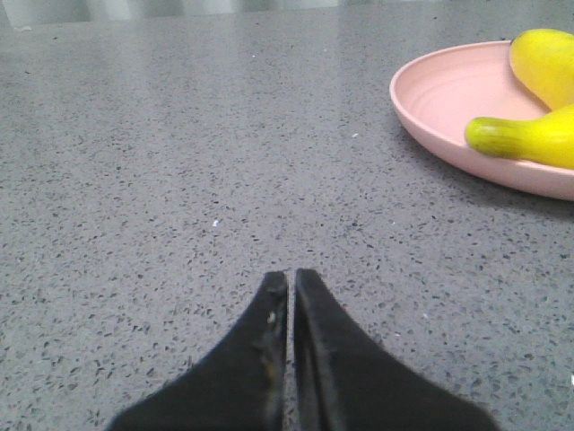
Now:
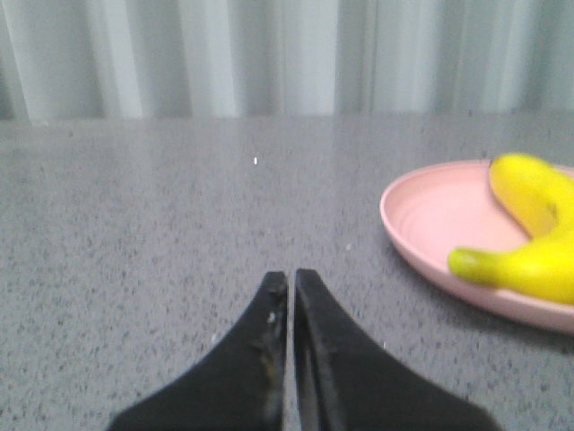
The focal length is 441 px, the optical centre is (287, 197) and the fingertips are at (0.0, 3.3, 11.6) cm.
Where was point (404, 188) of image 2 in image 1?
[416, 70]
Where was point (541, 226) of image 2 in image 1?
[563, 100]
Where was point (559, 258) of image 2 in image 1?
out of view
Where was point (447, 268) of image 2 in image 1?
[464, 143]
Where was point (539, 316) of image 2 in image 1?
[561, 187]
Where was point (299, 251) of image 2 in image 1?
[302, 140]
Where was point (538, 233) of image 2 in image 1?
[559, 106]
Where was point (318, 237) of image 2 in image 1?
[323, 126]
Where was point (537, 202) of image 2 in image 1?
[561, 75]
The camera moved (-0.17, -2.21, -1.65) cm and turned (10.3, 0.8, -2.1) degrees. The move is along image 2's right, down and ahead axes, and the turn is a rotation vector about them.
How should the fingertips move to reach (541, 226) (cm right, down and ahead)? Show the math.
Match in image 1: (563, 100)
Lens distortion: small
Without the rotation = (563, 100) rotated by (-10.3, -0.8, 2.1) degrees = (551, 191)
Shift in y = 191 - 226 = -35 px
Pixels from centre = 191 - 197 = -6 px
Depth = (focal length × move down - pixels from centre × move ahead) / shift = (441 × (-2.21) - (-6) × (-1.65)) / (-35) = (-974.61 - 9.9) / (-35) = -984.51 / (-35) = 28.1 cm
Right of the camera ≈ 16.0 cm
Down from the camera ≈ 1.8 cm
Offset = (right, down, depth) - fingertips = (16.0, 1.8, 28.1) - (0.0, 3.3, 11.6) = (16.0, -1.5, 16.5) cm
Between the fingers? no
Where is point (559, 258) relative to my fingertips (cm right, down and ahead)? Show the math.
Match in image 1: out of view, so can't triangulate
Depth by eye ≈ 21.3 cm
Right of the camera ≈ 12.9 cm
Down from the camera ≈ 2.9 cm
Offset = (right, down, depth) - fingertips = (12.9, 2.9, 21.3) - (0.0, 3.3, 11.6) = (12.9, -0.4, 9.7) cm
Between the fingers? no
